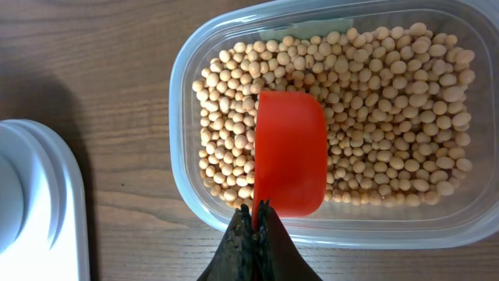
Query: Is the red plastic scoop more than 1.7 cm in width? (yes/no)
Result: Yes
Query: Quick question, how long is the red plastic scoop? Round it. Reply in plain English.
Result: I make the red plastic scoop about 6 cm.
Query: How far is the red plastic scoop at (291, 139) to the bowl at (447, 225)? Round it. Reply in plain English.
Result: approx 8 cm
